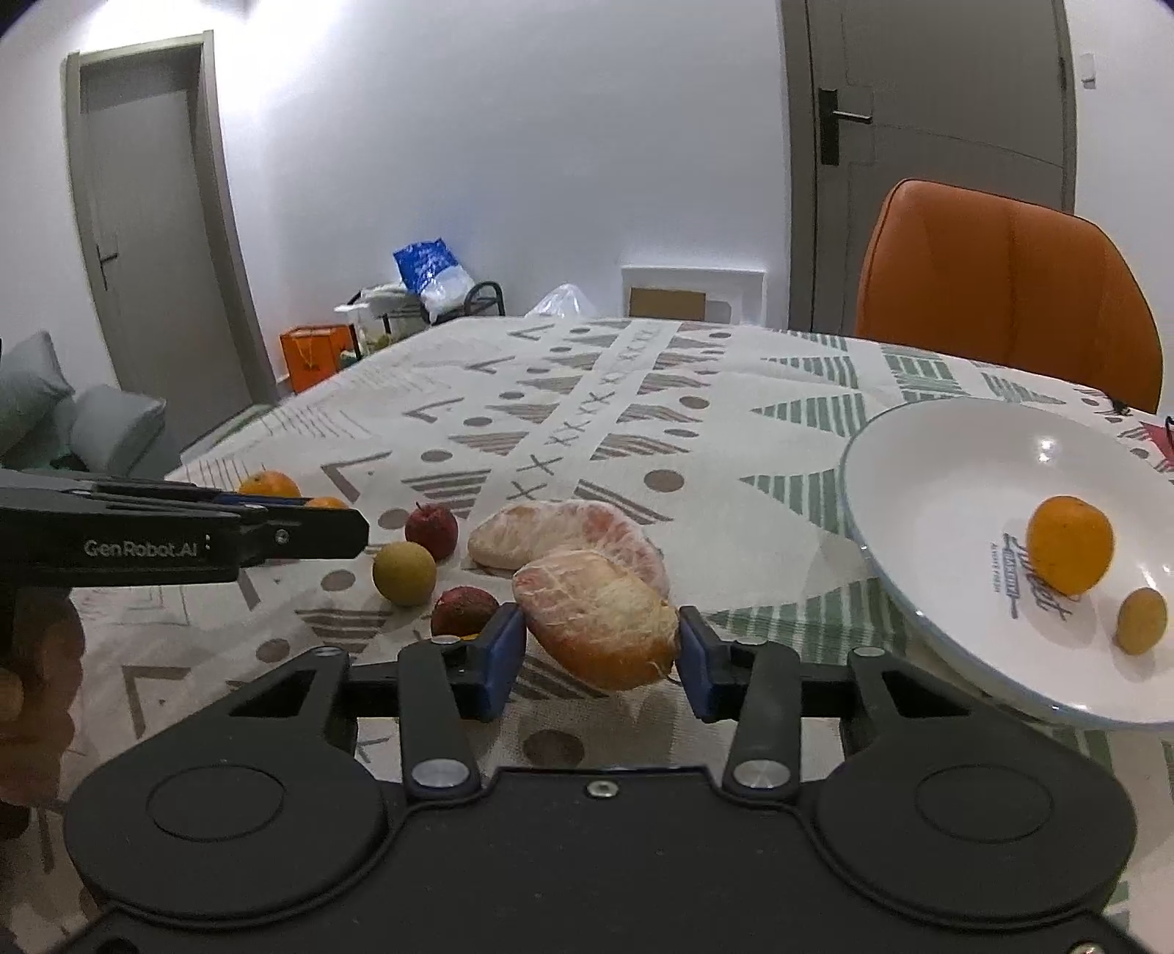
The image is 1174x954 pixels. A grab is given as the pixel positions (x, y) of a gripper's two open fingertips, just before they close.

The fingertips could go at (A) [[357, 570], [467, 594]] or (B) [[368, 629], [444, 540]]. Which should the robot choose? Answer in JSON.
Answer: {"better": "A", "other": "blocked"}

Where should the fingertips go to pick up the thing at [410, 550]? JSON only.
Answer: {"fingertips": [[348, 610], [465, 550]]}

